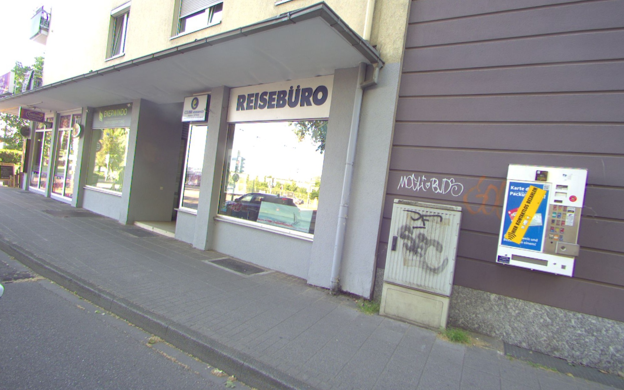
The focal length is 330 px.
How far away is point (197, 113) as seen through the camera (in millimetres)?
6925

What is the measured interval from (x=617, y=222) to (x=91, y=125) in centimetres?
1284

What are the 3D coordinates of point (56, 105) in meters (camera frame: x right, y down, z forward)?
(-8.43, -2.84, 10.90)

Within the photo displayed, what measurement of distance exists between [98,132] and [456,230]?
1156 centimetres

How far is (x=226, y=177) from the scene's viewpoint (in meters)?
6.64

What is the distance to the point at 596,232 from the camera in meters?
3.34

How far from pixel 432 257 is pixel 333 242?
1.44 meters

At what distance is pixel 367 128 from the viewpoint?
454 cm

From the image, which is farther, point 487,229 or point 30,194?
point 30,194

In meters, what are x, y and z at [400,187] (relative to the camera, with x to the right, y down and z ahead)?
(1.17, -0.09, 4.32)

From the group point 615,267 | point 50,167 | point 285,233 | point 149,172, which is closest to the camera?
point 615,267

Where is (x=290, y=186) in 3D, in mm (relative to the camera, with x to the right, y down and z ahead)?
(-640, -243, 10075)

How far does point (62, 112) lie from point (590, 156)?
49.2ft

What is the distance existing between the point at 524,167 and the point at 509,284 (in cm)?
126

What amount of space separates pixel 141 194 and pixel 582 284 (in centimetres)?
908

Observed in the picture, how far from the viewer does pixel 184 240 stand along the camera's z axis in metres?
7.13

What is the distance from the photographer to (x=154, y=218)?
29.6 ft

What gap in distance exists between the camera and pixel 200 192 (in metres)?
6.63

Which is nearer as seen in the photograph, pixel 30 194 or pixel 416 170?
pixel 416 170

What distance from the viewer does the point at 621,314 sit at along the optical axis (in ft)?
10.4

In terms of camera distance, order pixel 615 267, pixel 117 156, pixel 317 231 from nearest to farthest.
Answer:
pixel 615 267, pixel 317 231, pixel 117 156

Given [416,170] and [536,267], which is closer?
[536,267]

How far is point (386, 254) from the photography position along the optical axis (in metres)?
4.30
